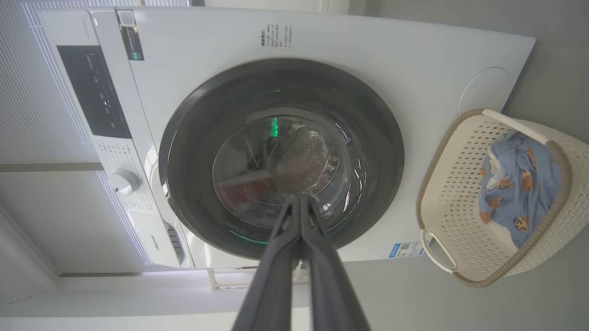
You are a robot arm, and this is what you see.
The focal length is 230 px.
- camera depth of pixel 357,108 (cm): 39.1
- pixel 287,45 or pixel 241,143 nearer camera: pixel 287,45
- measured depth of pixel 205,72 (cm): 36.7
